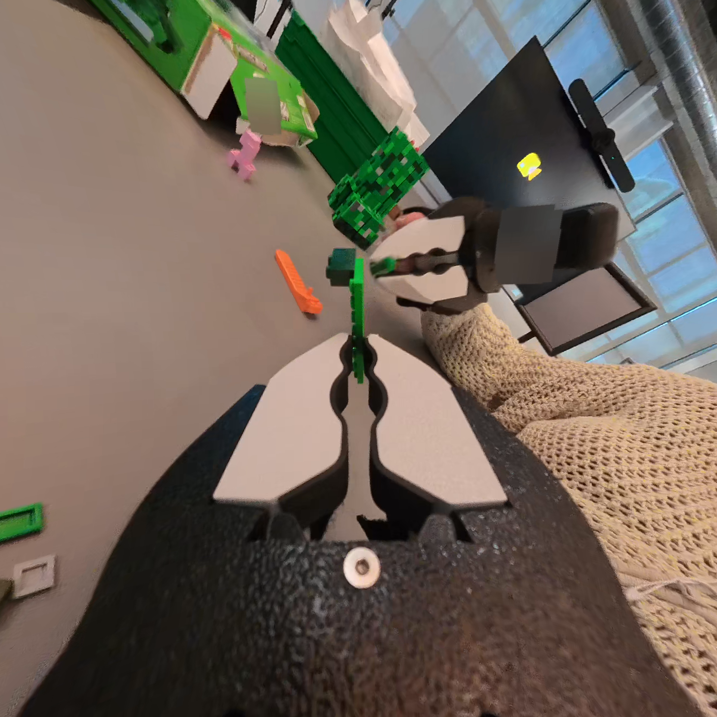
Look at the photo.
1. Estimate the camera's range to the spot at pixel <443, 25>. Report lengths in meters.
3.028 meters.
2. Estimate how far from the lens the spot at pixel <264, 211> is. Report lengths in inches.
12.2 inches.
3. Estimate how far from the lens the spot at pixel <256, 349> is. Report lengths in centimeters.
19.6 centimeters.
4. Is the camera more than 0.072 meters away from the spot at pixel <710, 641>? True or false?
True.
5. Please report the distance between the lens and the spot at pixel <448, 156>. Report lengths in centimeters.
242.7 centimeters.
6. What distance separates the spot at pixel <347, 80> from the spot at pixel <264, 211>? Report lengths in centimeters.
39.3 centimeters.
